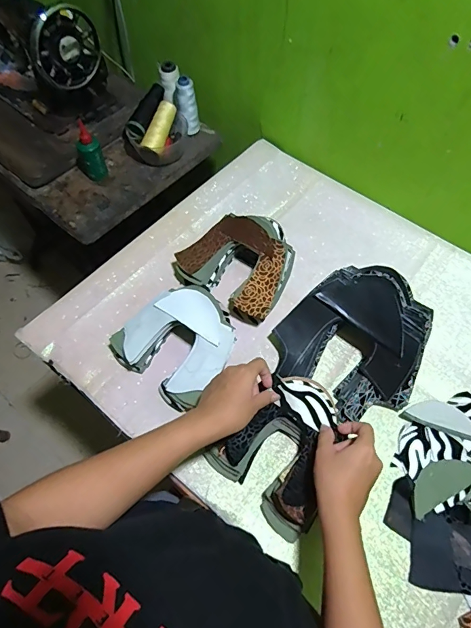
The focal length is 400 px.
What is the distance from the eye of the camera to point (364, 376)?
57.4 centimetres

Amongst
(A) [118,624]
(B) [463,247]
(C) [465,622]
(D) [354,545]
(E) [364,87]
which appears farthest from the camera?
(B) [463,247]

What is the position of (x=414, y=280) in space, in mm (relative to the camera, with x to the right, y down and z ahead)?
(301, -57, 681)

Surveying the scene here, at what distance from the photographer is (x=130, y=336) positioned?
0.59 metres

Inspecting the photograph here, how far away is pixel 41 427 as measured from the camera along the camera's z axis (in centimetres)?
134.5

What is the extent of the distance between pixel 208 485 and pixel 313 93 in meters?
0.66

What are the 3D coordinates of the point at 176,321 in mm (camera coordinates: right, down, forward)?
(-87, 10, 593)

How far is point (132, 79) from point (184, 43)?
0.688 feet

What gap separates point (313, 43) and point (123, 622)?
74.9 centimetres

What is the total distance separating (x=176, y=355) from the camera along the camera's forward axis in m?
0.64

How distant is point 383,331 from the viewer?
0.56 metres

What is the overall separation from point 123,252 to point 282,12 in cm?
46.6

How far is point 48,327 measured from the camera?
2.088 feet

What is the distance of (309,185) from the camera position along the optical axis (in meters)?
0.79

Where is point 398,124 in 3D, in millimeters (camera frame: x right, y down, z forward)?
(254, -297, 632)

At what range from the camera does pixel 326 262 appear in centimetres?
70.7

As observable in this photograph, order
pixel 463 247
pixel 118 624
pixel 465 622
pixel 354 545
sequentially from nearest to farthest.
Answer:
pixel 118 624 < pixel 354 545 < pixel 465 622 < pixel 463 247

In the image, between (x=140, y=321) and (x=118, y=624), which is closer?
(x=118, y=624)

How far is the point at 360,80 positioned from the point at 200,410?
554mm

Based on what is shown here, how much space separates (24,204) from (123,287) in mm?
1023

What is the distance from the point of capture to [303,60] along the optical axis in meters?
0.67

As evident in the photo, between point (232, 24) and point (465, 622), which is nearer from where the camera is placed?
point (465, 622)

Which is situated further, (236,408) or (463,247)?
(463,247)
